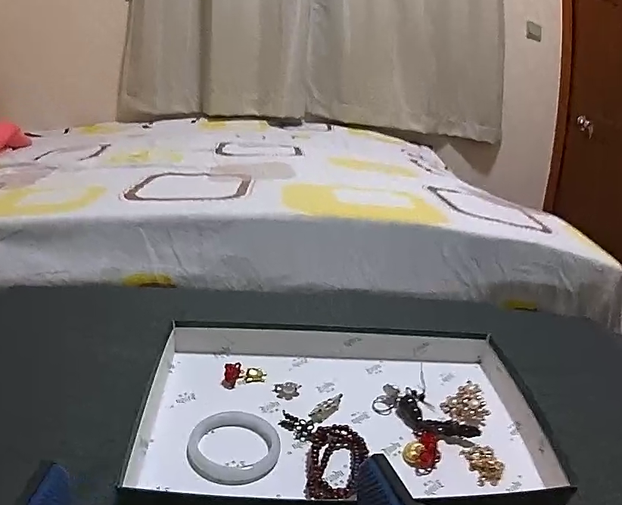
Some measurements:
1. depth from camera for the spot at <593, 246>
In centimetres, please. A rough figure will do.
Estimated at 78 centimetres.
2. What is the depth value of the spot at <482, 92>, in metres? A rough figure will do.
About 1.96 metres from the camera.
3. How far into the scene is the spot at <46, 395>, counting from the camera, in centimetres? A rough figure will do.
It's about 36 centimetres away.
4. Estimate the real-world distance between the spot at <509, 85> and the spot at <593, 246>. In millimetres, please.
Close to 1515 millimetres.
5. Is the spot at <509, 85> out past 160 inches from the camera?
no
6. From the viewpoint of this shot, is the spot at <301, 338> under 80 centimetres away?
yes
